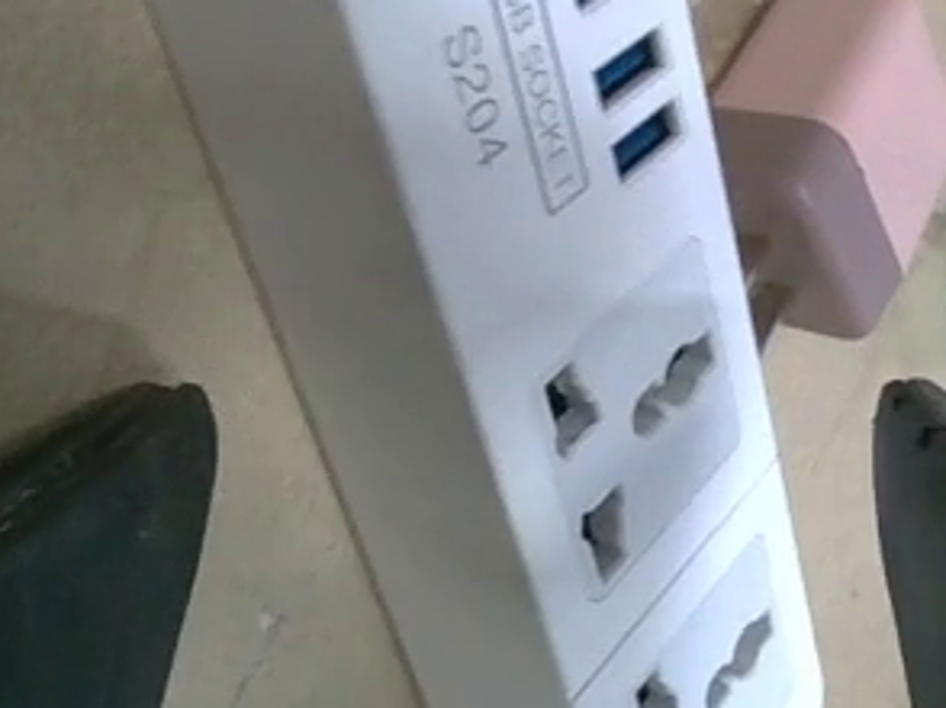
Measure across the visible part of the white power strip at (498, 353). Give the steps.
Real size ≈ 5.6 cm
Edges: (302, 395), (743, 302)
Size in pixels = √((743 - 302)² + (395 - 302)²) = 451 px
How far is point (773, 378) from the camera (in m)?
0.254
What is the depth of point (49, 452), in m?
0.117
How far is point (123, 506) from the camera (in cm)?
12.3
